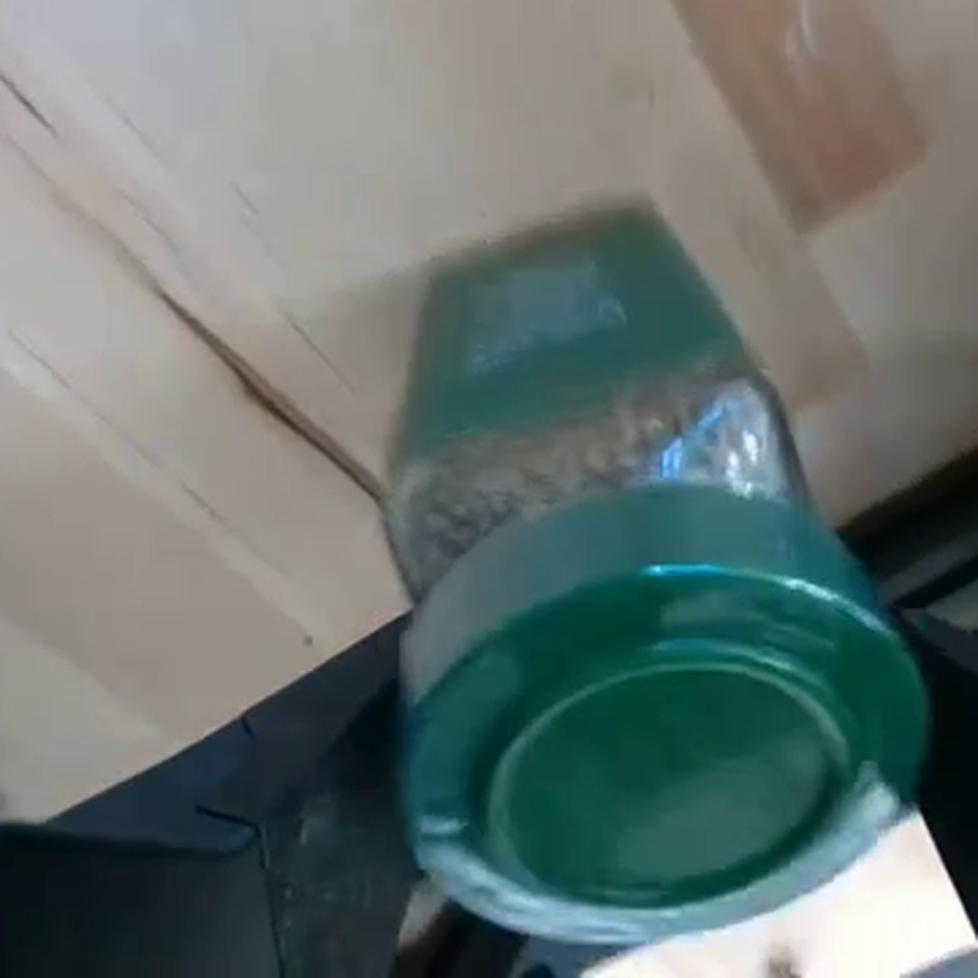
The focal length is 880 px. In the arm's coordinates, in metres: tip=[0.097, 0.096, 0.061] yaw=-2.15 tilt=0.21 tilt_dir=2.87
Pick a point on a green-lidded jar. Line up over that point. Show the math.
Green-lidded jar: at (615, 653)
Spot straight below the gripper: (675, 640)
Offset right in the picture ≈ -0.011 m
Offset up in the picture ≈ 0.025 m
Picture right, in the arm's axes = (cos(yaw), sin(yaw)) = (cos(-2.15), sin(-2.15)) = (-0.547, -0.837)
Picture up, in the arm's axes = (-sin(yaw), cos(yaw)) = (0.837, -0.547)
Move = offset right · picture right + offset up · picture up = -0.011 · (-0.547, -0.837) + 0.025 · (0.837, -0.547) = (0.027, -0.004) m
Target = tip + move = (0.097, 0.096) + (0.027, -0.004) = (0.124, 0.092) m
Length of the move = √(0.027² + (-0.004)²) = 0.027 m
Already lined up (within 0.02 m)? 0.027 ≥ 0.02, so no
